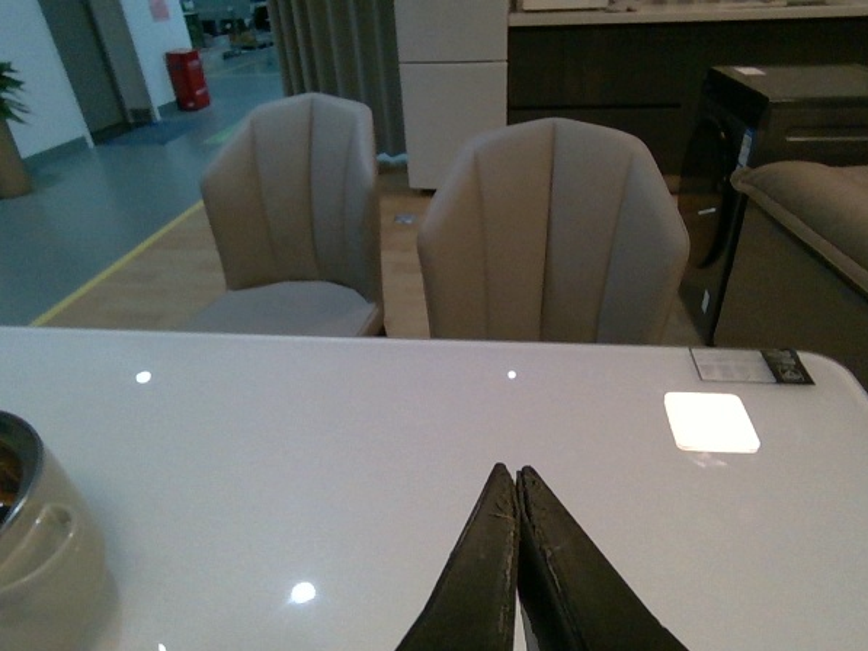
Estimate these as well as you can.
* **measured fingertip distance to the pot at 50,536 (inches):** 16.3
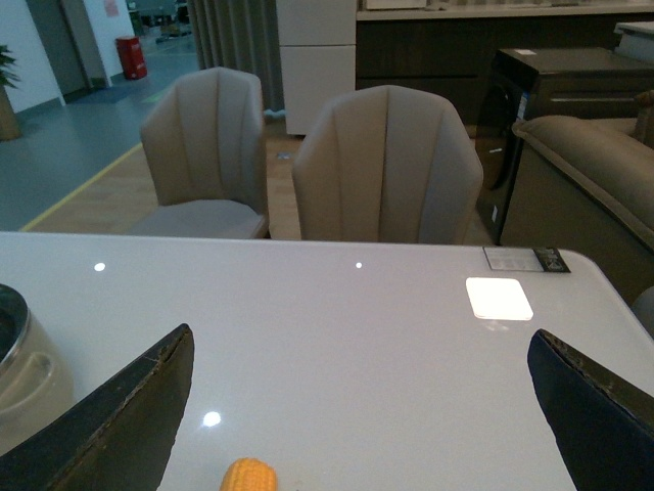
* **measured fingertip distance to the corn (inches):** 12.7
